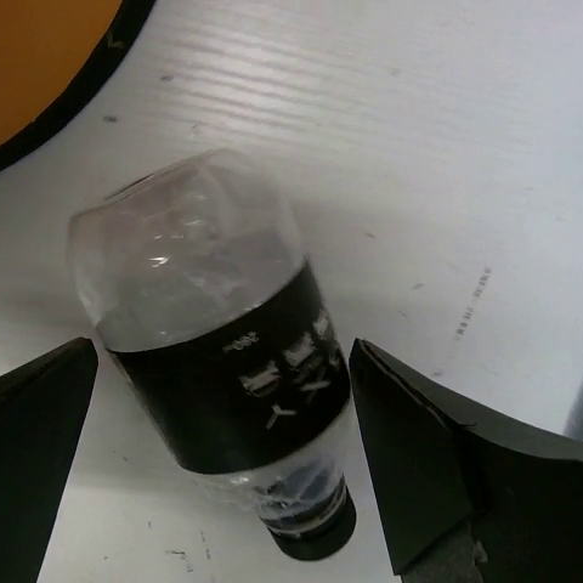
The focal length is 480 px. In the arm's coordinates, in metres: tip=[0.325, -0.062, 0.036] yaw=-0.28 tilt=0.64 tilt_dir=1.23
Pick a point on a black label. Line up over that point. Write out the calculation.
Black label: at (239, 395)
Spot straight below the gripper: (221, 351)
Offset right in the image ≈ 0.004 m
Offset up in the image ≈ -0.001 m
Image right, in the arm's axes = (cos(yaw), sin(yaw)) = (cos(-0.28), sin(-0.28)) = (0.961, -0.276)
Image up, in the arm's axes = (-sin(yaw), cos(yaw)) = (0.276, 0.961)
Move = offset right * image right + offset up * image up = 0.004 * (0.961, -0.276) + (-0.001) * (0.276, 0.961) = (0.004, -0.002) m
New position = tip + move = (0.325, -0.062) + (0.004, -0.002) = (0.329, -0.064) m
Distance to move = sqrt(0.004^2 + (-0.002)^2) = 0.004 m
Already lined up (within 0.02 m)? 0.004 < 0.02, so yes
